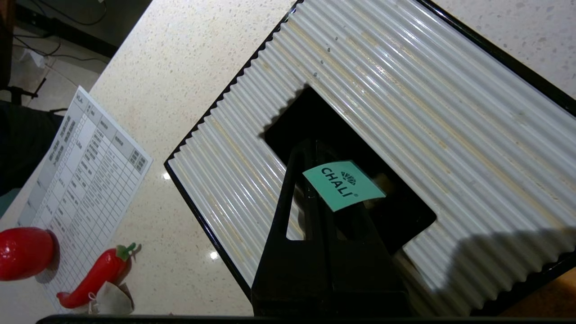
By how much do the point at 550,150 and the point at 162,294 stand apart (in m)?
0.39

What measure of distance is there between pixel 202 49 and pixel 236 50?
50mm

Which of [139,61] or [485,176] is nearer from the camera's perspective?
[485,176]

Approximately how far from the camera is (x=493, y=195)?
9.2 centimetres

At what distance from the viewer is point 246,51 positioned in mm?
322

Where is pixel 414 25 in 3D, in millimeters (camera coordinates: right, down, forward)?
(45, -50, 104)

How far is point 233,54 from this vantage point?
32.9 cm

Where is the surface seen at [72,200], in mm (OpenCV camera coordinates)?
(-328, 53, 438)

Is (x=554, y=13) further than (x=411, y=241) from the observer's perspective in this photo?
Yes

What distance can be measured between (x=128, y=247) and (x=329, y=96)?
352 millimetres

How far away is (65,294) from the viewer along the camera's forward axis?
41.5 centimetres

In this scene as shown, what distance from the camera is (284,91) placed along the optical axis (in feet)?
0.41

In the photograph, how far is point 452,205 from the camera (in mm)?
97

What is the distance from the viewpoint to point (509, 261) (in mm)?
90

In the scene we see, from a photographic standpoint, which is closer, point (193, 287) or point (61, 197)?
point (193, 287)

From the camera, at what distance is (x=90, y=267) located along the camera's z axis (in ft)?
1.34

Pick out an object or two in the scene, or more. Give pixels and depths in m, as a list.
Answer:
- ribbed-top black box (405, 90): 0.105 m
- paper sheet (86, 180): 0.427 m

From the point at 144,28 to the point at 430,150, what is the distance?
425 mm
